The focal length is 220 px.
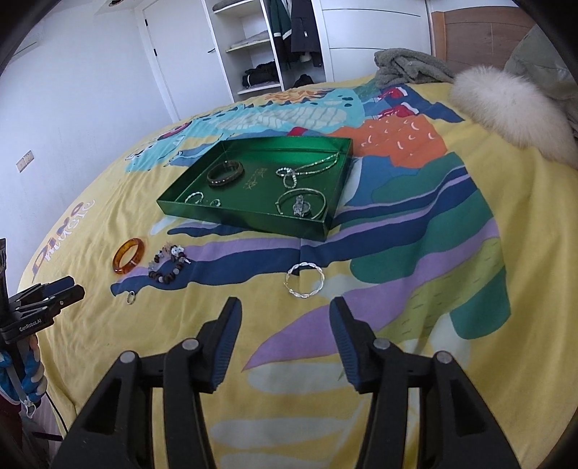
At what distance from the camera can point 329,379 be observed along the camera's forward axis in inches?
6.04

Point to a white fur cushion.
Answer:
(513,108)

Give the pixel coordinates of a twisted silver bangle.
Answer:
(304, 280)

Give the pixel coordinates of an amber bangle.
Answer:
[128, 255]

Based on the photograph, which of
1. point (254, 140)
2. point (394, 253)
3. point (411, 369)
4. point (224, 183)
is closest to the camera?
point (411, 369)

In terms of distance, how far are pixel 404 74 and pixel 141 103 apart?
8.097ft

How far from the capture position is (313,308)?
20.2 centimetres

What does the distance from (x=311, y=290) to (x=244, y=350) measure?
0.088m

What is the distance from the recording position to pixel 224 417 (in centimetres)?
14.4

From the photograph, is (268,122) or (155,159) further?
(155,159)

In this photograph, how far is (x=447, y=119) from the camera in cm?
26.3

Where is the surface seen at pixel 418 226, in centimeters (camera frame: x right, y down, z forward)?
(15.1, -1.9, 22.2)

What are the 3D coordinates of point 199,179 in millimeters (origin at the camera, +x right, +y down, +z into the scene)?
(-178, -131, 420)

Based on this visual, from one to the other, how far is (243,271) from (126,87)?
2.544 meters

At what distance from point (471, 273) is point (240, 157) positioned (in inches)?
17.81

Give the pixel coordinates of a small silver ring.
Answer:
[131, 298]

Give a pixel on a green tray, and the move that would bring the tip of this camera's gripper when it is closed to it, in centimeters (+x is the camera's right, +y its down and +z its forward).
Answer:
[253, 220], offset (-4.3, -6.5, 15.0)

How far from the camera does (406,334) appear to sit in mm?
152

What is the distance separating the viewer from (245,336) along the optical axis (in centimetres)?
19.8

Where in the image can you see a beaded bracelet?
(168, 266)

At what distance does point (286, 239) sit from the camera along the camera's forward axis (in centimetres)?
27.0

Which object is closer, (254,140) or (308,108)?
(254,140)

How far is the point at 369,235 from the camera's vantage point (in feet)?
0.774
